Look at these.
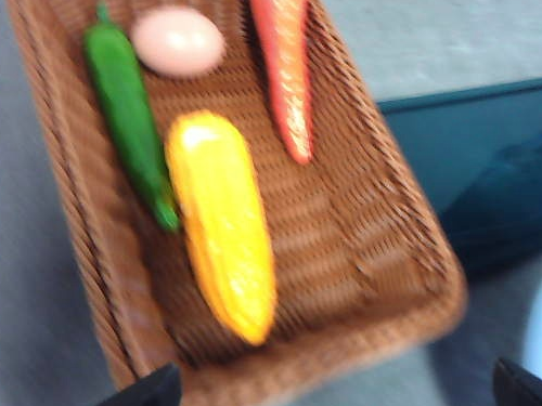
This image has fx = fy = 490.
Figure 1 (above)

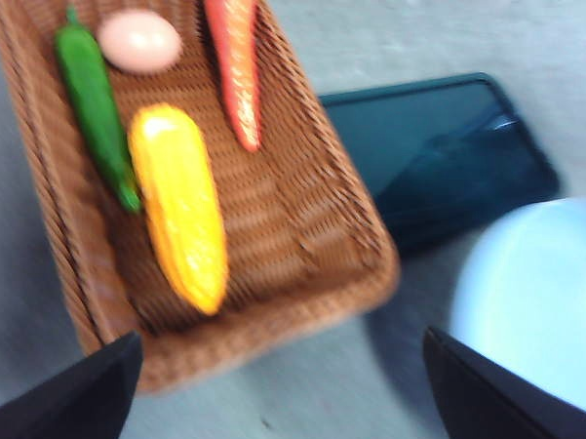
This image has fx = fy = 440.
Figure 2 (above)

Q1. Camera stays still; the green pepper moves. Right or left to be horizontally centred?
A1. right

